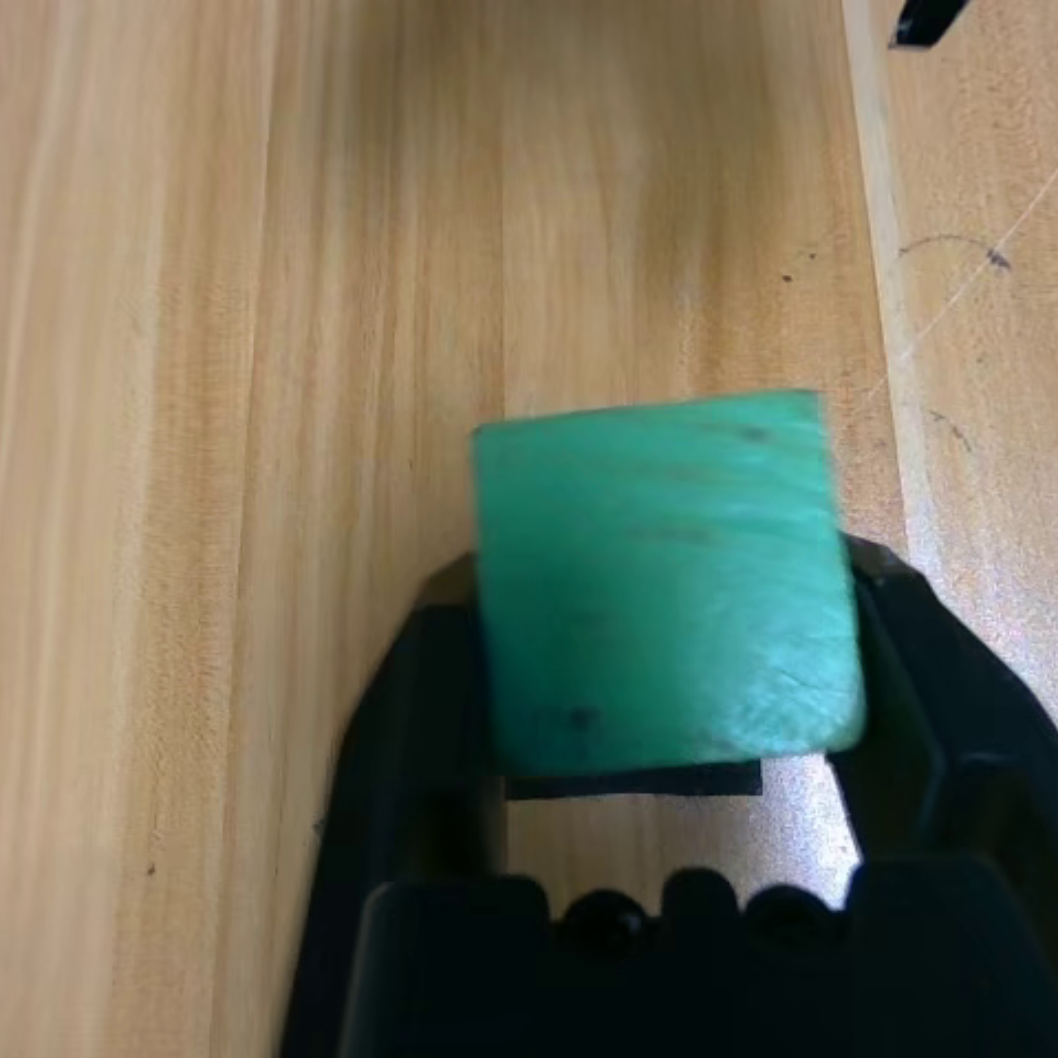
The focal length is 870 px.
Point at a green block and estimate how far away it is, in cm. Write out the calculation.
Pixel: (664, 589)
Endpoints: (482, 606), (848, 566)
Span in the image = √((848 - 482)² + (606 - 566)²) = 368 px
True span ≈ 4.2 cm
Distance from the camera = focal length × true span / span in the image = 870 × 4.2 / 368 = 9.9 cm
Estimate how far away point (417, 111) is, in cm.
20.6
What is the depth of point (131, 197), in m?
0.21
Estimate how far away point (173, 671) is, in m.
0.18
